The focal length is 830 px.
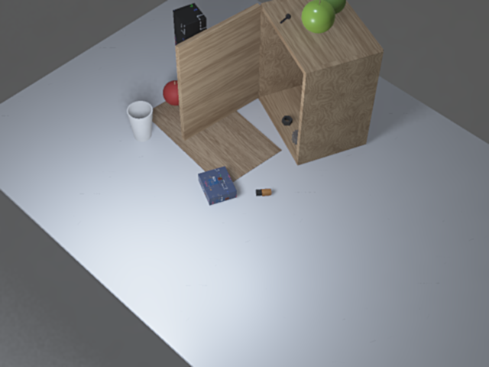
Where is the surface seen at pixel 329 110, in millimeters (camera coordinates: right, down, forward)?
(210, -180, 2060)

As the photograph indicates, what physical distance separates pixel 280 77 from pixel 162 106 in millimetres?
335

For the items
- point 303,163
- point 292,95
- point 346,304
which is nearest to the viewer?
point 346,304

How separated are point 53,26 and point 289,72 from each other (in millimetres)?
1761

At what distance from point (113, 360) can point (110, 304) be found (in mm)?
209

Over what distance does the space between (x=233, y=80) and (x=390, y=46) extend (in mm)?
1629

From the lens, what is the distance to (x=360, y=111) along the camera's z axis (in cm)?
211.2

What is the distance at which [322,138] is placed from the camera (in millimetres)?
2134

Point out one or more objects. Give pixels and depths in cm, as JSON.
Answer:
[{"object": "box", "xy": [217, 185], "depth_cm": 210.0}]

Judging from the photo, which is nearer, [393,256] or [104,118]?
[393,256]

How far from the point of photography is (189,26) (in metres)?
2.206

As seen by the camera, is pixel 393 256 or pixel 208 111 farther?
pixel 208 111

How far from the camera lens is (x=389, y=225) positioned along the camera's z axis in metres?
2.065

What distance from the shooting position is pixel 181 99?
6.918ft

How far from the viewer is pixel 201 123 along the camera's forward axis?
2226 mm

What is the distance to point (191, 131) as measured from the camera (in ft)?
7.278

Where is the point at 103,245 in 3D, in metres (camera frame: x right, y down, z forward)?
(-0.341, 0.151, 2.018)

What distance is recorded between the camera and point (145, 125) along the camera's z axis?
217.4 centimetres
